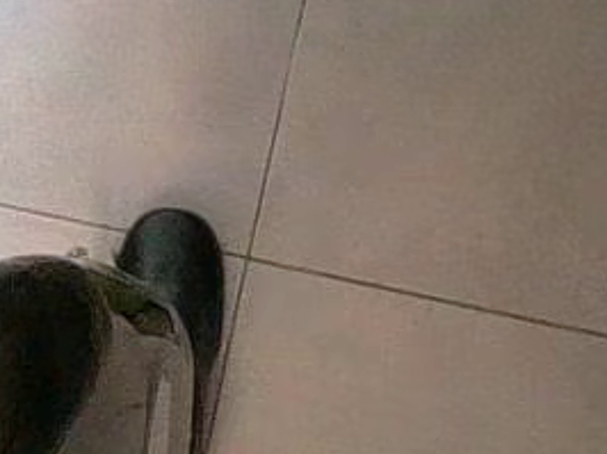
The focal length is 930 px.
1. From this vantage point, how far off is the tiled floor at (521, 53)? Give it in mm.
623 millimeters
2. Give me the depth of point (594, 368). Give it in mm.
635 millimeters
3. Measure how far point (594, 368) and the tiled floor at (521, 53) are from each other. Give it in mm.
223 millimeters
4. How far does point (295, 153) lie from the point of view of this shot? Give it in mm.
619 millimeters
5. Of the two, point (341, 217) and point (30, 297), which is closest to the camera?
point (30, 297)
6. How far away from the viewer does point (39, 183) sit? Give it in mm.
613 millimeters
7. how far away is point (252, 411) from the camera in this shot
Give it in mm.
624 millimeters
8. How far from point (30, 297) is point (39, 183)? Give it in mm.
545 millimeters
